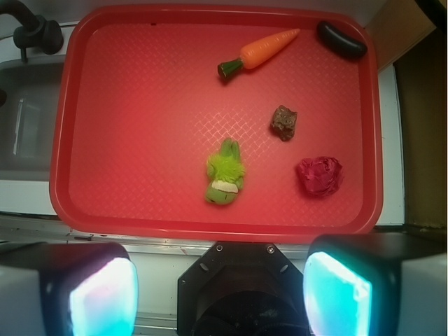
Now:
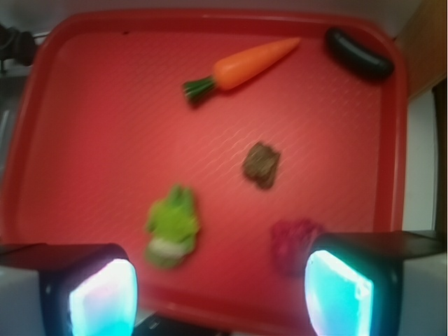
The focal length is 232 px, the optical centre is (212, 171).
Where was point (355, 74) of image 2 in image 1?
[340, 55]
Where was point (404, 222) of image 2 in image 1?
[383, 156]
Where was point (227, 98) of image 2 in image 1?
[249, 75]
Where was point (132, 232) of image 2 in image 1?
[186, 185]
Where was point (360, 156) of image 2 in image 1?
[349, 112]
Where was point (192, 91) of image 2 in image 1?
[227, 70]
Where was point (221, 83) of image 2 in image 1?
[247, 64]
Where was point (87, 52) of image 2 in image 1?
[120, 40]
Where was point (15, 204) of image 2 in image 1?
[66, 178]
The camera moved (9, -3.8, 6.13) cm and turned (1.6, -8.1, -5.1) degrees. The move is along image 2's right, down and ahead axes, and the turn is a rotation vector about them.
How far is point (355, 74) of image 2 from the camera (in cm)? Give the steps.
In image 1: (340, 55)
Lens distortion: too large to triangulate
Depth by eye ≈ 22.9 cm
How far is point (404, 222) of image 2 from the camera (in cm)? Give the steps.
In image 1: (383, 156)
Lens distortion: too large to triangulate
Depth by eye ≈ 20.4 cm
